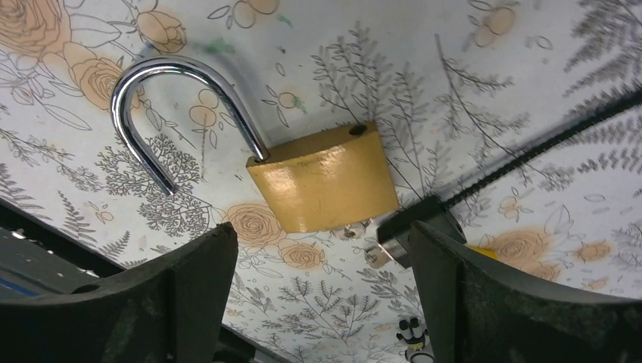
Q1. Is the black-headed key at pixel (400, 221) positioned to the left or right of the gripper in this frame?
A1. right

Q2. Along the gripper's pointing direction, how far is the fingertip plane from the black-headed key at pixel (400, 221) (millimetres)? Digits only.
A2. 25

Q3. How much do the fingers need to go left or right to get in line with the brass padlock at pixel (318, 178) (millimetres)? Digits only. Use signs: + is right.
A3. -2

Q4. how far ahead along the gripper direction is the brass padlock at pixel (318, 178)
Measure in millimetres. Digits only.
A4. 21

